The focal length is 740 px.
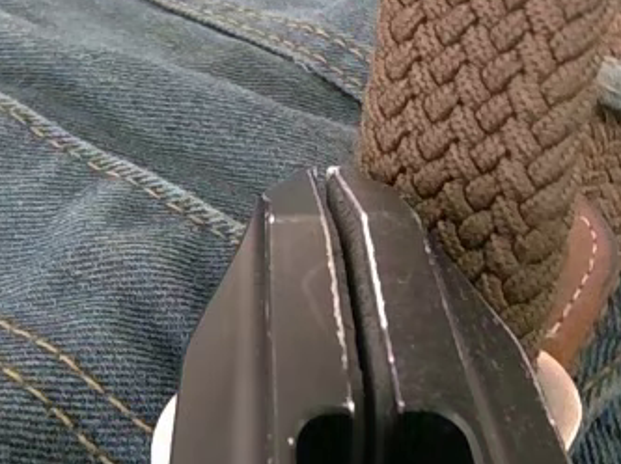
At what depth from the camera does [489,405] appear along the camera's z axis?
0.202ft

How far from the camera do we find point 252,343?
0.064 meters

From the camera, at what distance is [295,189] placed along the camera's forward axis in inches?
3.30

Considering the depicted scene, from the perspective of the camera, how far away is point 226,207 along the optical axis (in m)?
0.123

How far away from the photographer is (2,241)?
112 millimetres

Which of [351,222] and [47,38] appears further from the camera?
[47,38]

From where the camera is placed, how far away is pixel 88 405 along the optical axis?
0.323 feet

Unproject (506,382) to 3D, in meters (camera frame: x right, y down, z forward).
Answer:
(0.017, 0.013, 0.064)

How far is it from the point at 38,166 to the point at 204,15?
6.6 centimetres

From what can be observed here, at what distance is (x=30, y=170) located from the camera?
0.397 ft

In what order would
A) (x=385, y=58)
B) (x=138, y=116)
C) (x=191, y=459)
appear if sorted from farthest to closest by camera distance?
1. (x=138, y=116)
2. (x=385, y=58)
3. (x=191, y=459)

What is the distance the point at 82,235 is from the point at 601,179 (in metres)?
0.084

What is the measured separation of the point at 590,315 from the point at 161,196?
6.6 cm

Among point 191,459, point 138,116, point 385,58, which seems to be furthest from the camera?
point 138,116

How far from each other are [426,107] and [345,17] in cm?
9.6

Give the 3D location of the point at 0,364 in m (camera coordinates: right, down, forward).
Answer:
(-0.042, 0.018, 0.099)

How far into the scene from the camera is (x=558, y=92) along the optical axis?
0.254 feet

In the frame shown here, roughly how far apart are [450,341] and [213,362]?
0.021m

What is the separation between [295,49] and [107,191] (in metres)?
0.060

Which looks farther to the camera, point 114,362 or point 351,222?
point 114,362

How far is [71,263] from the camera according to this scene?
0.110 meters

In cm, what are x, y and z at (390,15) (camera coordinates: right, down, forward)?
(0.9, -2.5, 8.2)

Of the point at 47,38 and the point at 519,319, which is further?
the point at 47,38
